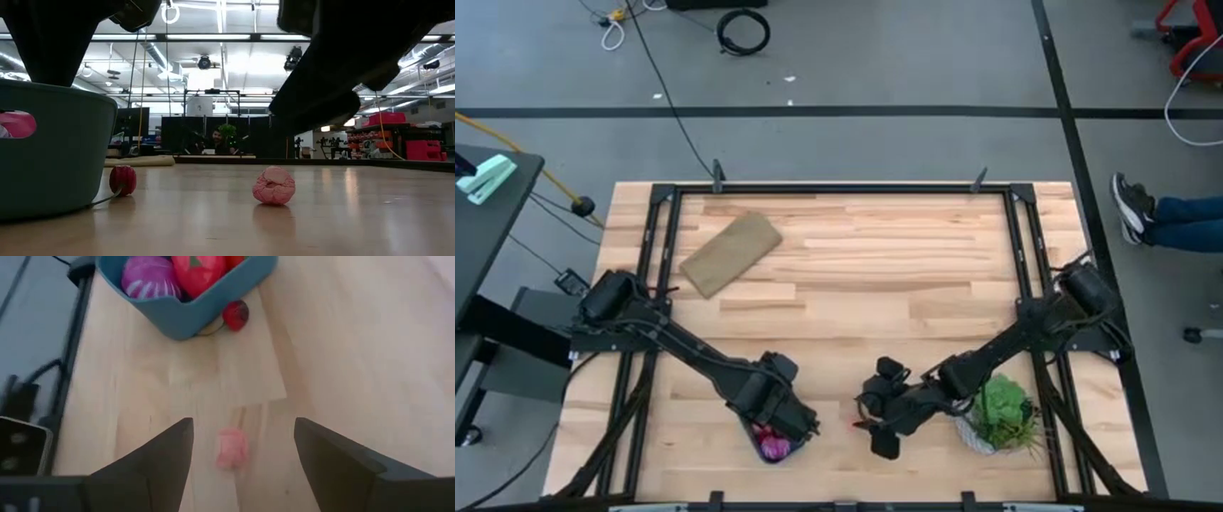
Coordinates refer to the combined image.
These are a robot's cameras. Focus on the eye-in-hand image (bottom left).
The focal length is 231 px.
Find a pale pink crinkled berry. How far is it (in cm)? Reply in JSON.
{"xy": [233, 448], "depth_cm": 14.5}
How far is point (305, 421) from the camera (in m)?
0.101
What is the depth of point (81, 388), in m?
0.219
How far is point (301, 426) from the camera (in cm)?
9.8
